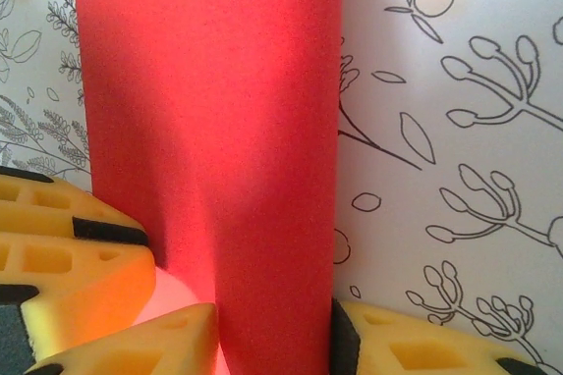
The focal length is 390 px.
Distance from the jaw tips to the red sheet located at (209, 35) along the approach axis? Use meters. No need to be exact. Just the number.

0.02

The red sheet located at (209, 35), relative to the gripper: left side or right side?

left

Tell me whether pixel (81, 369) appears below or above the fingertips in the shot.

below

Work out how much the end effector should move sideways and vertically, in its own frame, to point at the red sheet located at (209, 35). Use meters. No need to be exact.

left: 0.02; up: 0.06

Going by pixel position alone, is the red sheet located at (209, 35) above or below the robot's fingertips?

above

